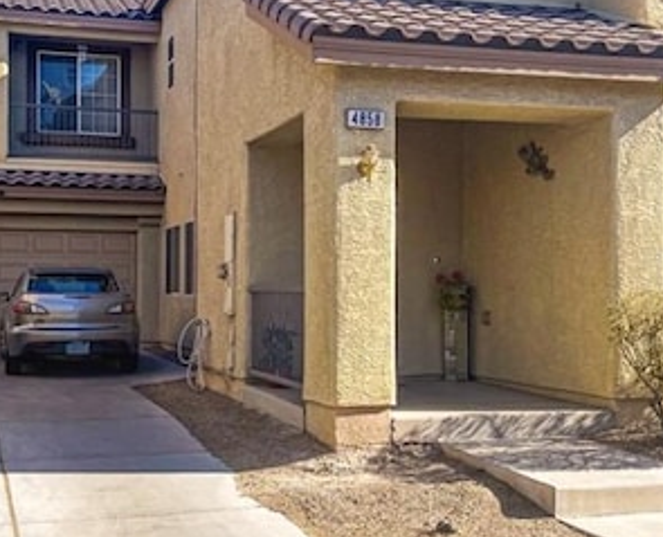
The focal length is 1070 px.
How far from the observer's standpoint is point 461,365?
13.1 metres

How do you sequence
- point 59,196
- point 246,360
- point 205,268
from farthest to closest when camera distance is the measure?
point 59,196 > point 205,268 > point 246,360

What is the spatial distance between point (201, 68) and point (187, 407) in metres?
5.65

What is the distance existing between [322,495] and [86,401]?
515 cm

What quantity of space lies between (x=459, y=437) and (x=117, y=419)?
371 cm

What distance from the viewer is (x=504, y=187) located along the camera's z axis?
12353 millimetres

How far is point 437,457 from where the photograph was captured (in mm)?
9388

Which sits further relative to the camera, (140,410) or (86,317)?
(86,317)

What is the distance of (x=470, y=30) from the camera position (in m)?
9.69

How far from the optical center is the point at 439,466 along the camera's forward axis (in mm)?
9083

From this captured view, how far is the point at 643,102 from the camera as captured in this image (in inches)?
410

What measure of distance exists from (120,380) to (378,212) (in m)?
6.50

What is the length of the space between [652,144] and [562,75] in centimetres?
123

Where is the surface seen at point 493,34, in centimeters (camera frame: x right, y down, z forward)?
(144, -208, 958)

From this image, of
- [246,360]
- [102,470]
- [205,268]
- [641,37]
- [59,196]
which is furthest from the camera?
[59,196]

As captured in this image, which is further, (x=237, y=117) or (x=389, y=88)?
(x=237, y=117)

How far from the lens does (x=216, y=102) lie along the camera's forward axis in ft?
47.0

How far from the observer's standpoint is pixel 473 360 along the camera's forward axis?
42.8 feet

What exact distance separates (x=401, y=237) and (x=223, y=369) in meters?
2.73

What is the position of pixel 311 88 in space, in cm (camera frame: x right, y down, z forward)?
(-19, -168, 996)

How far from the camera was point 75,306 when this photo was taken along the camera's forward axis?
1508 cm

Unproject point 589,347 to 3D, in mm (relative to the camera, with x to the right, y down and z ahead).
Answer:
(2534, 770, 10653)

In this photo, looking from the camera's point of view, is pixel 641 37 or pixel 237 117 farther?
pixel 237 117
